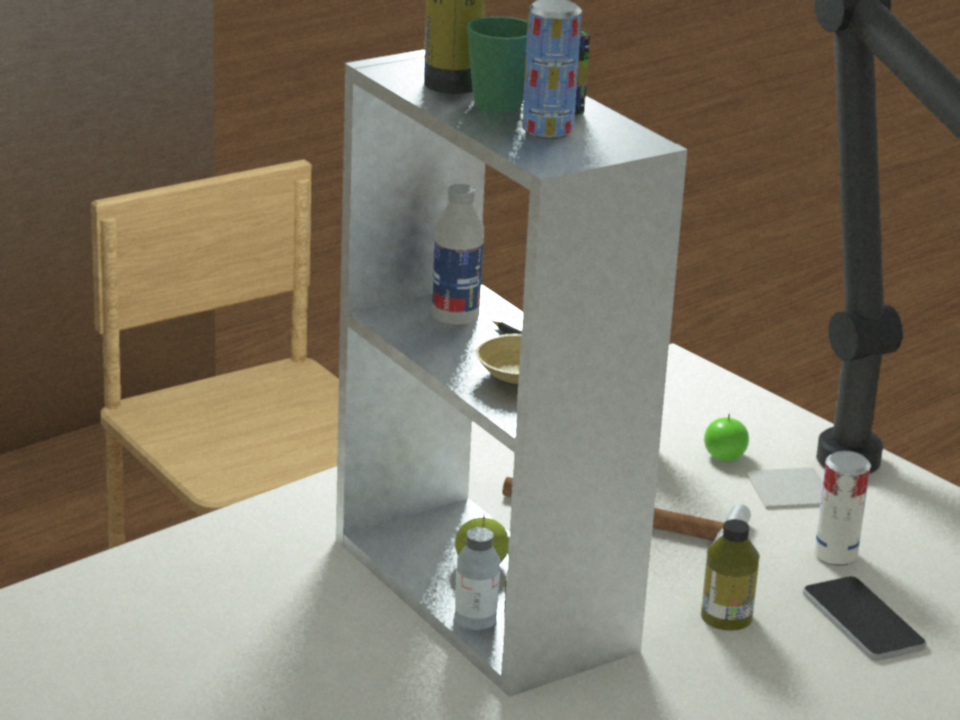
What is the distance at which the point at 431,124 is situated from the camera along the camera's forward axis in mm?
2389

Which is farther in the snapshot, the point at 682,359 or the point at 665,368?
the point at 682,359

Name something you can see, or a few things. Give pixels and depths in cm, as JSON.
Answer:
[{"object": "bottle", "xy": [477, 581], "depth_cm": 256.1}]

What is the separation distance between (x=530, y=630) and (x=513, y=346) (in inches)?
12.37

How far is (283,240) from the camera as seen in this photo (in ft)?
13.54

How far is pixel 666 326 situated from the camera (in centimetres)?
241.1

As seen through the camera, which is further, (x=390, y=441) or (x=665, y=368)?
(x=390, y=441)

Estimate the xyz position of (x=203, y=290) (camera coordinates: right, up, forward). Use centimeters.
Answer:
(-49.1, 12.3, 407.1)

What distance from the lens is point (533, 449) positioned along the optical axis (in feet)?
7.79

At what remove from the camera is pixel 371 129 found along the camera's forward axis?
8.360ft

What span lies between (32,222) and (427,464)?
6.834ft

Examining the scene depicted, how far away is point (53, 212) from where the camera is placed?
4680 millimetres

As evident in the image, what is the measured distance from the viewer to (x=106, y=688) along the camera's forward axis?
97.82 inches

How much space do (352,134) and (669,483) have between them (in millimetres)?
697

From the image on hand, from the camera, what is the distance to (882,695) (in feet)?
8.34

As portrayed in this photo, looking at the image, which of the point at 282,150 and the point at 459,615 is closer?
the point at 459,615

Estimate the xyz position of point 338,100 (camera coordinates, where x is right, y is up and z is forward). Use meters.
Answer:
(-0.423, 0.775, 6.848)

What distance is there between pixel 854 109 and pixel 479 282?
1.872ft
